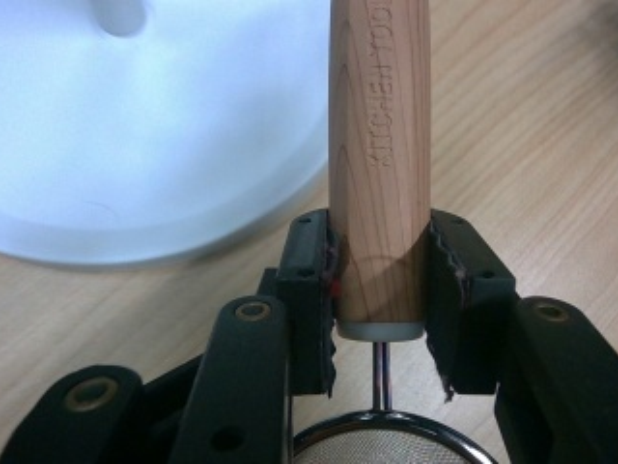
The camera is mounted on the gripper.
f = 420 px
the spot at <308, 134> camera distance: 18 centimeters
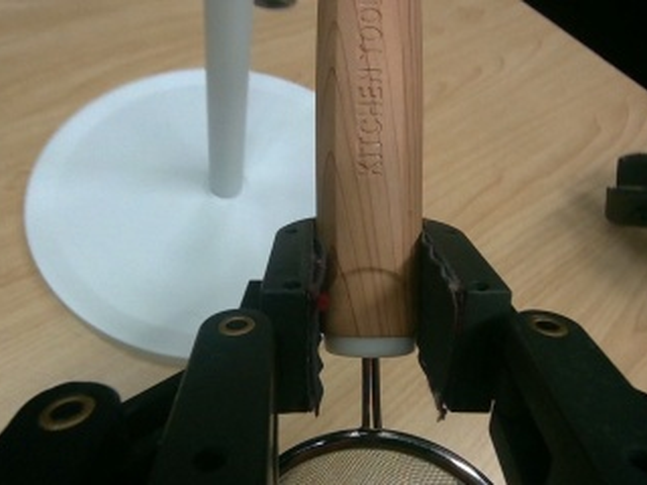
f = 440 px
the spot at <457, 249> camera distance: 9 centimeters
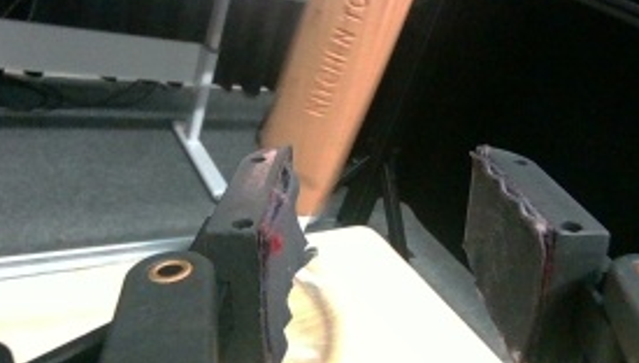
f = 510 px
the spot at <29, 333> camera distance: 41 centimeters
